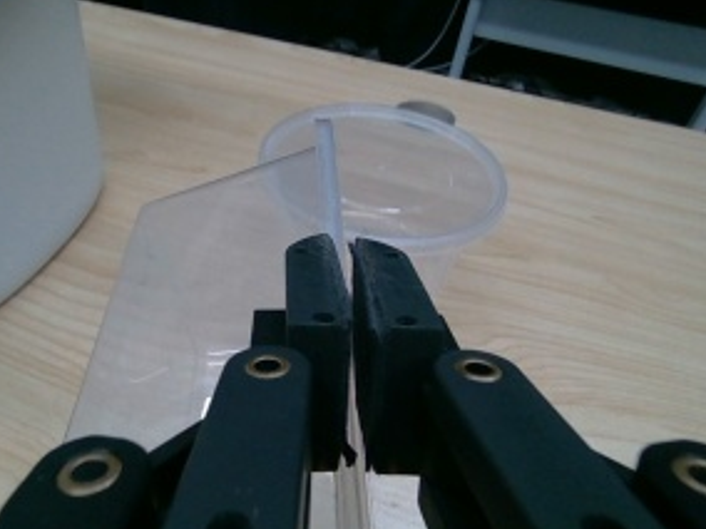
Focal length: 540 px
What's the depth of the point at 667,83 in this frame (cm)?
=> Its depth is about 181.6 cm.
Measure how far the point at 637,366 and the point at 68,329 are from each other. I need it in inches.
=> That's roughly 10.9 in.
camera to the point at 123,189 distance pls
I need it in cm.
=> Its depth is about 32.8 cm.
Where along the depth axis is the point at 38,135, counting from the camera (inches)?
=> Roughly 9.3 in.
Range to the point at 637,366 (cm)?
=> It's about 28.0 cm away.
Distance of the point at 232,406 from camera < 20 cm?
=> Yes
